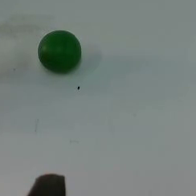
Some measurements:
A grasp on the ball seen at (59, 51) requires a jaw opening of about 4.3 cm.
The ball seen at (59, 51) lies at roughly 48.0 cm from the camera.
